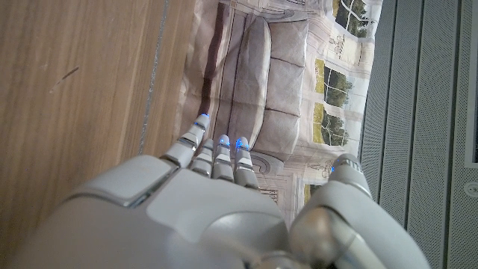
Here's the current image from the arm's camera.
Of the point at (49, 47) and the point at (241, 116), the point at (49, 47) is lower.
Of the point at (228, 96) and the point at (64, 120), the point at (64, 120) is lower.
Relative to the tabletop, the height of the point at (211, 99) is 11.8 cm.
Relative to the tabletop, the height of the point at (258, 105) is 28.4 cm.
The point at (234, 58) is 17.4 cm above the tabletop.
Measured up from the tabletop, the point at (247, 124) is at 25.4 cm.
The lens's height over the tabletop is 13.8 cm.
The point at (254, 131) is 28.5 cm above the tabletop.
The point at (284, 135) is 39.8 cm above the tabletop.
